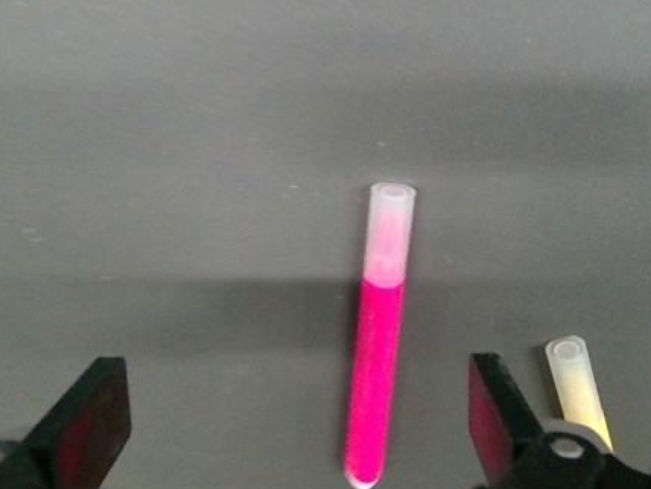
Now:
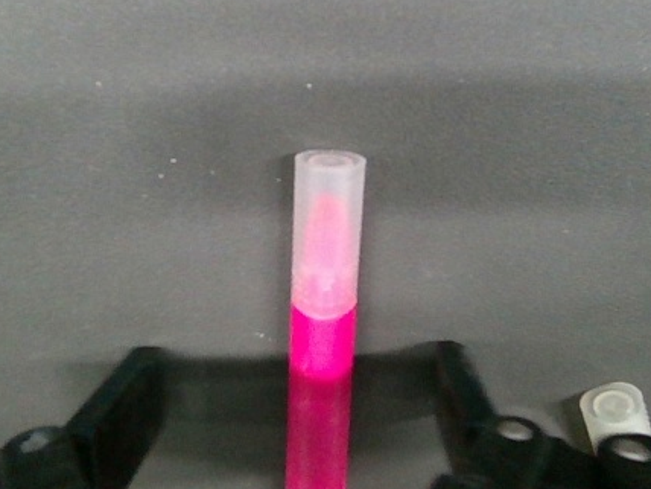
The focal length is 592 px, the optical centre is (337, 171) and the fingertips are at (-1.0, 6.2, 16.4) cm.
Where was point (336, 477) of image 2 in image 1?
[385, 404]
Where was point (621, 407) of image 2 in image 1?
[571, 350]
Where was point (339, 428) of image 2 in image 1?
[391, 357]
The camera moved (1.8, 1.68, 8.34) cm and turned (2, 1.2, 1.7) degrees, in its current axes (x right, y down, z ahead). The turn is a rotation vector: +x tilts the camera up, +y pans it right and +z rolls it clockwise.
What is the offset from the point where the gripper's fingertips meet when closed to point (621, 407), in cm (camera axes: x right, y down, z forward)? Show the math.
Match in image 1: (571, 350)
Lens distortion: small
Without the rotation = (571, 350) rotated by (-2, -1.2, -1.7) degrees = (565, 364)
Disparity in x = 565 - 621 = -56 px
Pixels from centre = 565 - 337 = 228 px
Depth = (focal length * move right - pixels from centre * move ahead) / disparity = (592 * 1.8 - 228 * 8.34) / (-56) = (1065.6 - 1901.52) / (-56) = -835.92 / (-56) = 14.9 cm
Right of the camera = (x - centre x) * depth / focal length = (621 - 337) * 14.9 / 592 = 7.1 cm
Down from the camera = (y - centre y) * depth / focal length = (407 - 171) * 14.9 / 592 = 5.9 cm
Offset = (right, down, depth) - fingertips = (7.1, 5.9, 14.9) - (-1.0, 6.2, 16.4) = (8.1, -0.3, -1.5) cm
Between the fingers? no
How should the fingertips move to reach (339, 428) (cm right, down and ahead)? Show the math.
Match in image 1: (391, 357)
Lens distortion: small
Without the rotation = (391, 357) rotated by (-2, -1.2, -1.7) degrees = (385, 378)
Disparity in y = 378 - 428 = -50 px
Pixels from centre = 378 - 171 = 207 px
Depth = (focal length * move down - pixels from centre * move ahead) / disparity = (592 * 1.68 - 207 * 8.34) / (-50) = (994.56 - 1726.38) / (-50) = -731.82 / (-50) = 14.6 cm
Right of the camera = (x - centre x) * depth / focal length = (339 - 337) * 14.6 / 592 = 0.0 cm
Down from the camera = (y - centre y) * depth / focal length = (428 - 171) * 14.6 / 592 = 6.3 cm
Offset = (right, down, depth) - fingertips = (0.0, 6.3, 14.6) - (-1.0, 6.2, 16.4) = (1.0, 0.1, -1.8) cm
Between the fingers? yes
